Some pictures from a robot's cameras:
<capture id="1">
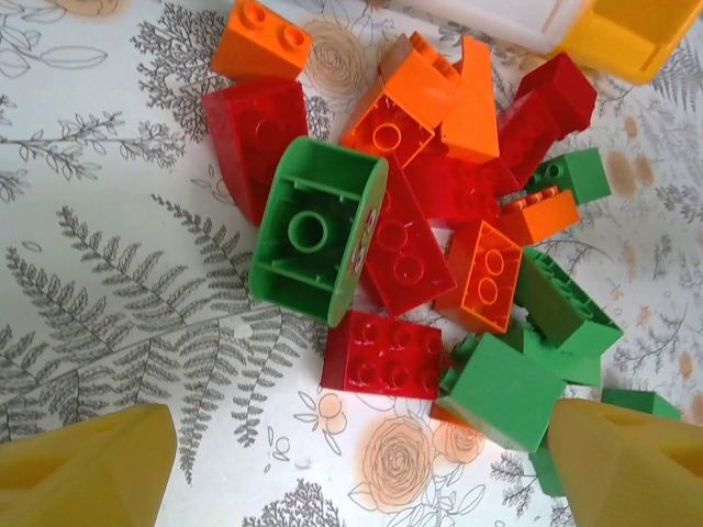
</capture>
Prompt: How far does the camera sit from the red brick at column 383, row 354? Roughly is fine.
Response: That's 17 cm.

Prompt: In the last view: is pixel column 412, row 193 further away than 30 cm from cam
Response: No.

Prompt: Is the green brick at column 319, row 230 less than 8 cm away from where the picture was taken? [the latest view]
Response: No.

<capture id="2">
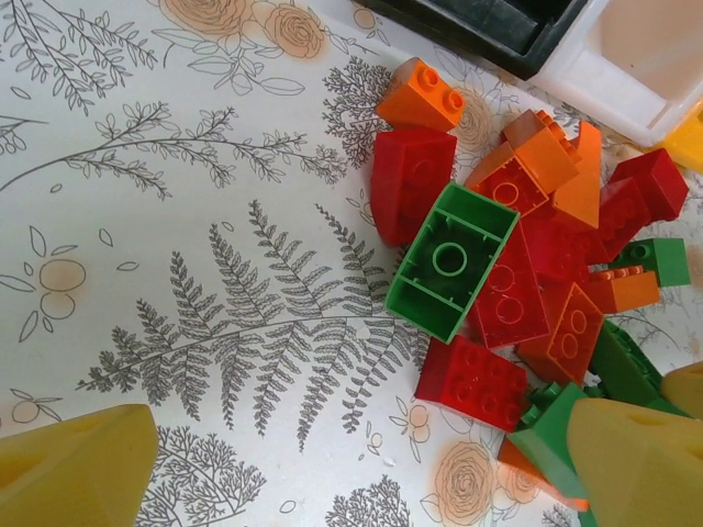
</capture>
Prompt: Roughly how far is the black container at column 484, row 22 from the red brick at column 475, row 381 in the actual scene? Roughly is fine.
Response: Around 18 cm, point to point.

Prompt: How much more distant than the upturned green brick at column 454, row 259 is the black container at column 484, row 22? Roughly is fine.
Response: The black container at column 484, row 22 is farther by 4 cm.

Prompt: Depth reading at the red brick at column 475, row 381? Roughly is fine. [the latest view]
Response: Roughly 19 cm from the viewpoint.

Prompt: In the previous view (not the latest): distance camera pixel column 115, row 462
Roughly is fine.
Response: It's 7 cm away.

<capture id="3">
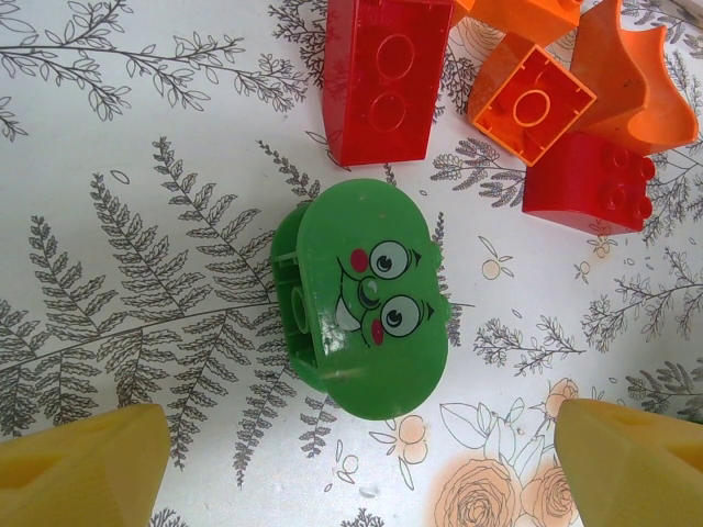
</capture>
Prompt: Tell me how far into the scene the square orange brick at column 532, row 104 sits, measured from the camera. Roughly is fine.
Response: It's 15 cm away.

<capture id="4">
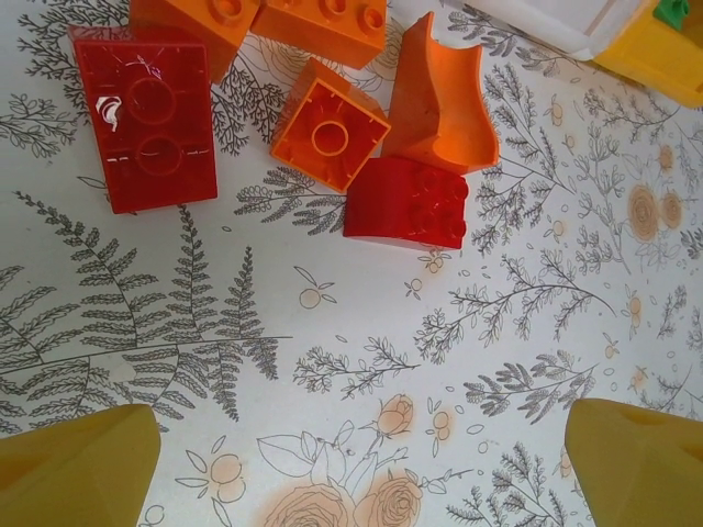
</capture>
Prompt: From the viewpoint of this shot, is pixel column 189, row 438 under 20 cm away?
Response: Yes.

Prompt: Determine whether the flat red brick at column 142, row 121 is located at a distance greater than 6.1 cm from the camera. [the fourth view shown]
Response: Yes.

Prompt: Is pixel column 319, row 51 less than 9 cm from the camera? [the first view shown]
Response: No.

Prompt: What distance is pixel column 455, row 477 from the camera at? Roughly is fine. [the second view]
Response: 21 cm from the camera.

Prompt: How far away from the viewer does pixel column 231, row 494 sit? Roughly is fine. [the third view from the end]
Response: It's roughly 16 cm from the lens.

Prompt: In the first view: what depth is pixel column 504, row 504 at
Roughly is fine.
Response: The camera is 22 cm from pixel column 504, row 504.

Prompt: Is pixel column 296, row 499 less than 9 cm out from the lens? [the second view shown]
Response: No.

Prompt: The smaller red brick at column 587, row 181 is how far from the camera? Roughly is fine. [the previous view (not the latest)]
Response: About 16 cm.

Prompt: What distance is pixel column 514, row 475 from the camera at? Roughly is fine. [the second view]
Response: Close to 22 cm.

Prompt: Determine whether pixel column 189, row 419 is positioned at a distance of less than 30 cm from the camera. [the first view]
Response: Yes.

